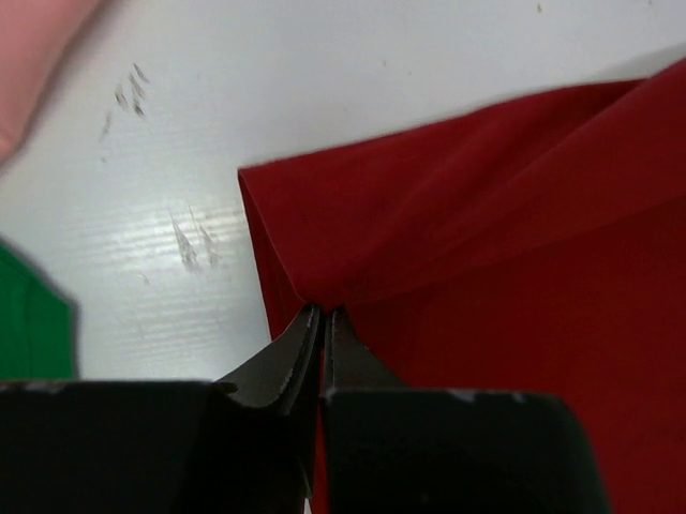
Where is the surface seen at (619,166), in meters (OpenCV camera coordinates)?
(0.160, -0.054, 0.240)

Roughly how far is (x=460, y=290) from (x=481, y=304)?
0.016 meters

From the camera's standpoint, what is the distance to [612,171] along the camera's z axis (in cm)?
24.0

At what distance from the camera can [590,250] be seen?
259 millimetres

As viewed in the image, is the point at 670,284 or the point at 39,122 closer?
the point at 39,122

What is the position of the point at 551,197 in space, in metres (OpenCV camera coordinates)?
(0.120, -0.036, 0.238)

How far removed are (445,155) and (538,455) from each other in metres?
0.230

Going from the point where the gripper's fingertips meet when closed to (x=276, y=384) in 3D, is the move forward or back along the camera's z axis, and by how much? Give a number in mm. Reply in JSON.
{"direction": "back", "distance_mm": 73}

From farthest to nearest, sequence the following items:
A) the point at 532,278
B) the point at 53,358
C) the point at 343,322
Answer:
the point at 532,278 → the point at 53,358 → the point at 343,322

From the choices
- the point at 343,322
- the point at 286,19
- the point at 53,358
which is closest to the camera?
the point at 343,322

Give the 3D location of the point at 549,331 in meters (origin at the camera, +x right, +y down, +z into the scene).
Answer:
(0.128, 0.044, 0.257)

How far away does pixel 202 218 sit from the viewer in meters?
0.227

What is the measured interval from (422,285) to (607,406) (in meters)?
0.152

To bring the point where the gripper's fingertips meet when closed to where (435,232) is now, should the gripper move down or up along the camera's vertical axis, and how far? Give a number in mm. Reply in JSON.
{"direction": "up", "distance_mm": 32}

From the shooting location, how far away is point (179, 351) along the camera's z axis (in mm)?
228

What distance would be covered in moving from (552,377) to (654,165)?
139 millimetres

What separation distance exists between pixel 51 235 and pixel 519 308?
26.3cm

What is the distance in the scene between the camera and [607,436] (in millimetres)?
268

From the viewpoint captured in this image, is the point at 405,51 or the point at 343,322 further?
the point at 405,51

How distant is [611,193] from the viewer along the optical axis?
0.244 metres

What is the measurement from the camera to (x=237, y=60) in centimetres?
22.6

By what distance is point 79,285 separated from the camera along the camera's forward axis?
0.218 metres

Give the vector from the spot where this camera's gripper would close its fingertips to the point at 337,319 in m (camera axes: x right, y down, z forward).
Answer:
(0.005, -0.001, -0.029)

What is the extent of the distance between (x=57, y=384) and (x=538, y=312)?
26.5cm

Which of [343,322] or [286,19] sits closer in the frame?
[343,322]

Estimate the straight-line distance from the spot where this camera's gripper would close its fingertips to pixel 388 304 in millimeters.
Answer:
96

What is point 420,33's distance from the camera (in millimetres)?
243
